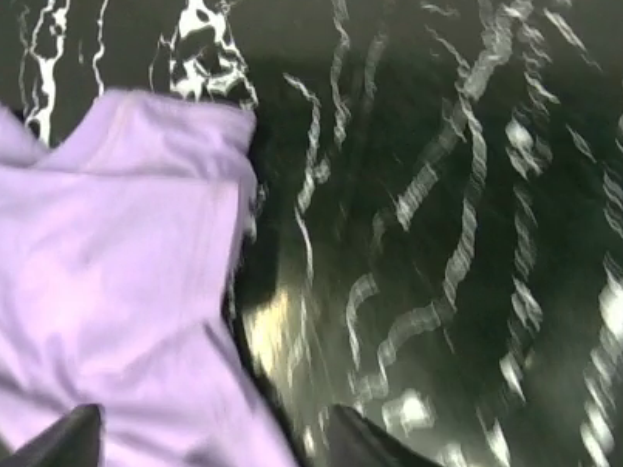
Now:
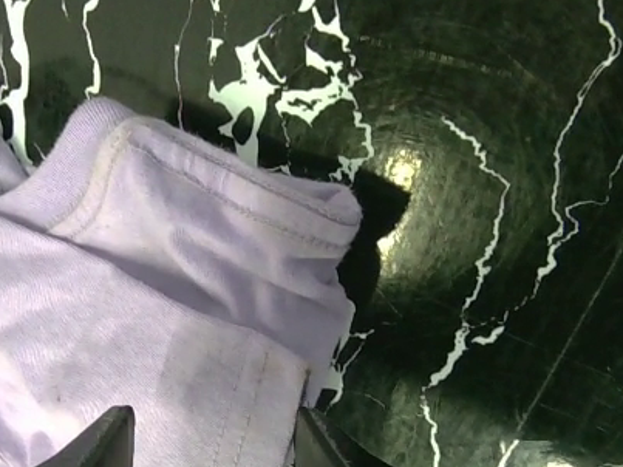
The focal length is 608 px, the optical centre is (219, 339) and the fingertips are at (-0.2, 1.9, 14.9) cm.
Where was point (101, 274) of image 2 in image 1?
[115, 180]
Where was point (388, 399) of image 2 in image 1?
[279, 226]
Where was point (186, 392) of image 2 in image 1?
[175, 218]
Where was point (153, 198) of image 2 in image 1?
[151, 123]
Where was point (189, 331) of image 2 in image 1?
[174, 188]
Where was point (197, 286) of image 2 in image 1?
[175, 168]
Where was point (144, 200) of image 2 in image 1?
[145, 127]
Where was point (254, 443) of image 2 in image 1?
[215, 237]
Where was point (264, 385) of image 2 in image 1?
[219, 201]
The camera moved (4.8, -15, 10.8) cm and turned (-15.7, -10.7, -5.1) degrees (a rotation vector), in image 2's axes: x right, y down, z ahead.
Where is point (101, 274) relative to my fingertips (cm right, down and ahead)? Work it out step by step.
Match in image 1: (115, 180)
Lens distortion: small
With the camera's turn undone = (115, 180) rotated by (15.7, 10.7, 5.1) degrees = (249, -18)
Disparity in y = -18 - 274 = -292 px
Pixels from centre = -18 - 339 = -357 px
Depth = (focal length * move down - pixels from centre * move ahead) / disparity = (608 * (-15) - (-357) * 10.8) / (-292) = (-9120 - (-3855.6)) / (-292) = -5264.4 / (-292) = 18.0 cm
Right of the camera = (x - centre x) * depth / focal length = (101 - 219) * 18.0 / 608 = -3.5 cm
Down from the camera = (y - centre y) * depth / focal length = (274 - 339) * 18.0 / 608 = -1.9 cm
Offset = (right, down, depth) - fingertips = (-3.5, -1.9, 18.0) - (-0.2, 1.9, 14.9) = (-3.3, -3.8, 3.1) cm
Is that point where the fingertips would close? no
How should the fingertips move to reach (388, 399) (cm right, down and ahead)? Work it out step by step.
Match in image 1: (279, 226)
Lens distortion: small
With the camera's turn undone = (279, 226) rotated by (15.7, 10.7, 5.1) degrees = (429, 43)
Disparity in y = 43 - 399 = -356 px
Pixels from centre = 43 - 339 = -296 px
Depth = (focal length * move down - pixels from centre * move ahead) / disparity = (608 * (-15) - (-296) * 10.8) / (-356) = (-9120 - (-3196.8)) / (-356) = -5923.2 / (-356) = 16.6 cm
Right of the camera = (x - centre x) * depth / focal length = (388 - 219) * 16.6 / 608 = 4.6 cm
Down from the camera = (y - centre y) * depth / focal length = (399 - 339) * 16.6 / 608 = 1.6 cm
Offset = (right, down, depth) - fingertips = (4.6, 1.6, 16.6) - (-0.2, 1.9, 14.9) = (4.8, -0.3, 1.7) cm
Is that point where the fingertips would close? maybe
